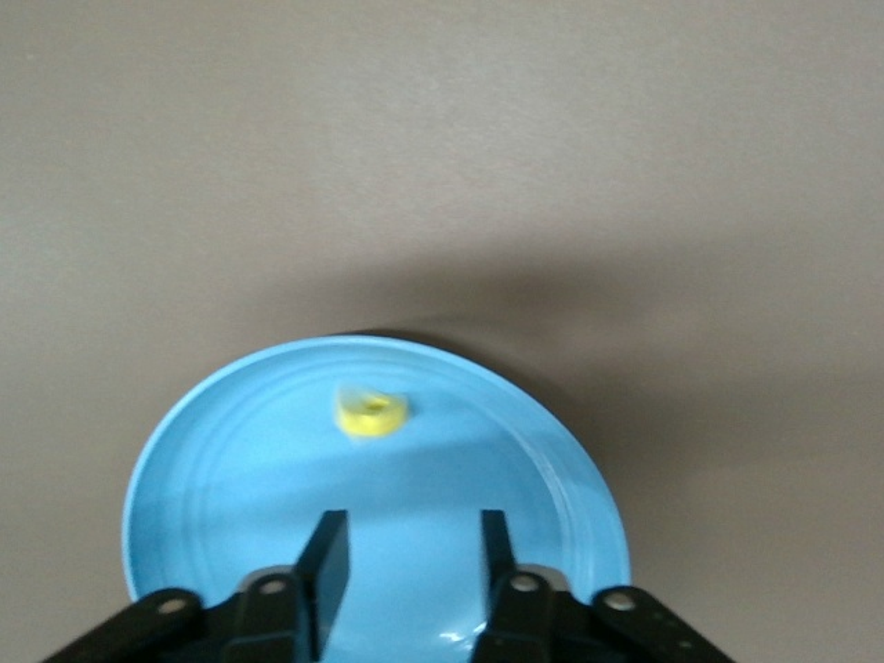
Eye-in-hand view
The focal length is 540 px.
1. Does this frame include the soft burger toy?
No
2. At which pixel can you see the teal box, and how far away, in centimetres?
No teal box in view, so I can't say.
